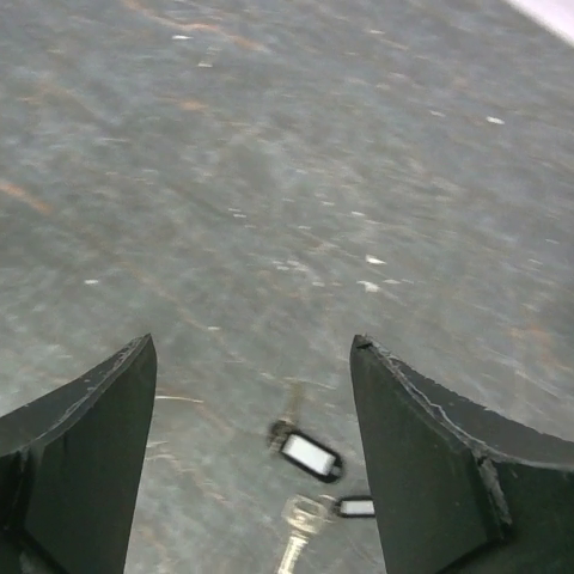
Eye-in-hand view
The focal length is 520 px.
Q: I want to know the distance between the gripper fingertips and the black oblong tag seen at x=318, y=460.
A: 22.8cm
